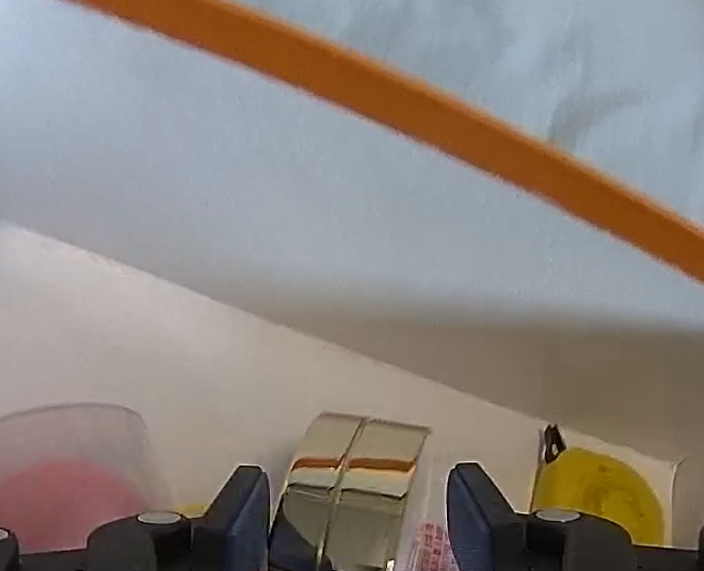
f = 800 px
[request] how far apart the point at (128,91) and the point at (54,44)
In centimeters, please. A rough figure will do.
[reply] 2 centimeters
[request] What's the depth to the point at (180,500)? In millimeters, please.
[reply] 223 millimeters
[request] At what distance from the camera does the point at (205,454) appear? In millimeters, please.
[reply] 233 millimeters
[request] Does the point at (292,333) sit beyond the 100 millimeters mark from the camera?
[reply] yep
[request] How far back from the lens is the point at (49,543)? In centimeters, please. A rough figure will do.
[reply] 16 centimeters
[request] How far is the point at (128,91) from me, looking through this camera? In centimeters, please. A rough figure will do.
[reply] 19 centimeters
